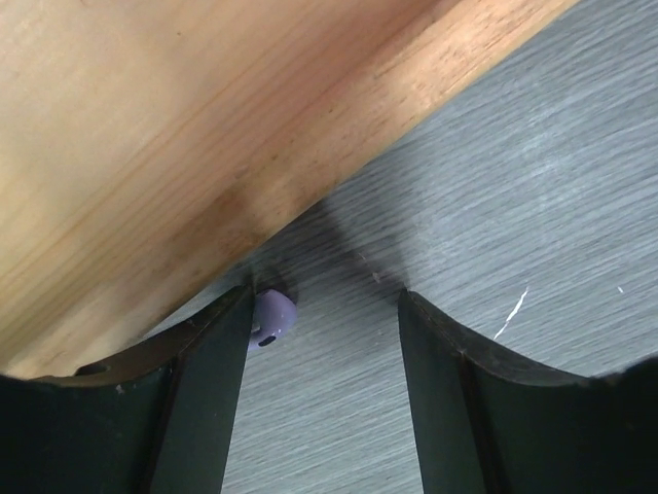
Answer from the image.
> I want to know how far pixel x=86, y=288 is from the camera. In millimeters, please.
about 141mm
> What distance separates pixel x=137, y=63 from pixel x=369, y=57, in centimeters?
about 7.8cm
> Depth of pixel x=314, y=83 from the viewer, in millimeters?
about 120mm
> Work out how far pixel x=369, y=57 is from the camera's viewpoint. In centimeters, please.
about 7.6cm
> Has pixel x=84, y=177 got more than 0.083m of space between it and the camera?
yes
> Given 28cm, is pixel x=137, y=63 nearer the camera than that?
yes
